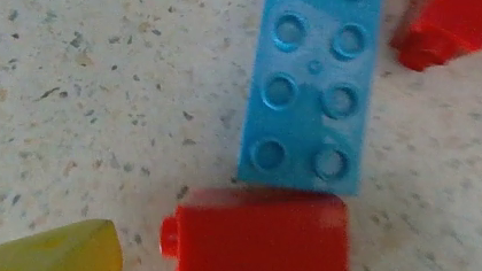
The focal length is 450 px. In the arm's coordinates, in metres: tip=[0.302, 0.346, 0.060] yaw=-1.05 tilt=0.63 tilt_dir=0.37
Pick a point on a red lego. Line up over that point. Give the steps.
Red lego: at (262, 254)
Going straight down, the gripper lands at: (310, 233)
Gap right in the image ≈ -0.011 m
Gap up in the image ≈ -0.004 m
Image right, in the arm's axes = (cos(yaw), sin(yaw)) = (cos(-1.05), sin(-1.05)) = (0.498, -0.867)
Image up, in the arm's axes = (-sin(yaw), cos(yaw)) = (0.867, 0.498)
Move = gap right · image right + gap up · image up = -0.011 · (0.498, -0.867) + (-0.004) · (0.867, 0.498) = (-0.009, 0.008) m
Target = tip + move = (0.302, 0.346) + (-0.009, 0.008) = (0.293, 0.354) m
Distance to move = √((-0.009)² + 0.008²) = 0.012 m
Lined up before the move (within 0.02 m)? 0.012 < 0.02, so yes
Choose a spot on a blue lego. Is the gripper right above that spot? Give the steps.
Blue lego: at (315, 55)
Going straight down, the gripper lands at: (310, 233)
Gap right in the image ≈ 0.002 m
Gap up in the image ≈ 0.044 m
Image right, in the arm's axes = (cos(yaw), sin(yaw)) = (cos(-1.05), sin(-1.05)) = (0.498, -0.867)
Image up, in the arm's axes = (-sin(yaw), cos(yaw)) = (0.867, 0.498)
Move = gap right · image right + gap up · image up = 0.002 · (0.498, -0.867) + 0.044 · (0.867, 0.498) = (0.039, 0.020) m
Target = tip + move = (0.302, 0.346) + (0.039, 0.020) = (0.341, 0.366) m
Distance to move = √(0.039² + 0.020²) = 0.044 m
Lined up (within 0.02 m)? 0.044 ≥ 0.02, so no
